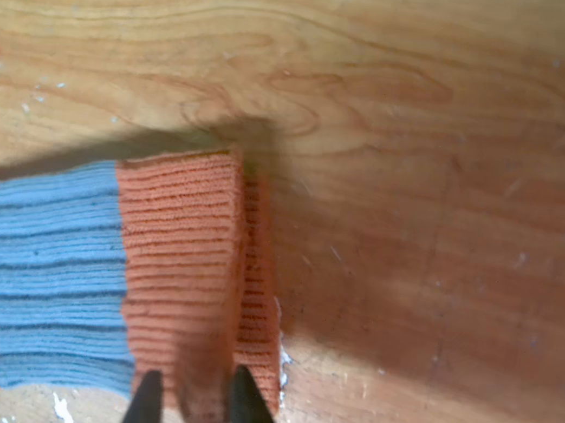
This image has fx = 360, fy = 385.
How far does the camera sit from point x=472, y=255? 12.4 cm
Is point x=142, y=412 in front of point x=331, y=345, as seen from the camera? Yes
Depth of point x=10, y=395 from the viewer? 13.6 cm
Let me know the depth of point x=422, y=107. 12.0 cm
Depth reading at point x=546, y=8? 11.6 cm
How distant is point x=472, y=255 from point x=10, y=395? 17.7 cm
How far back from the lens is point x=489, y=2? 11.6 cm
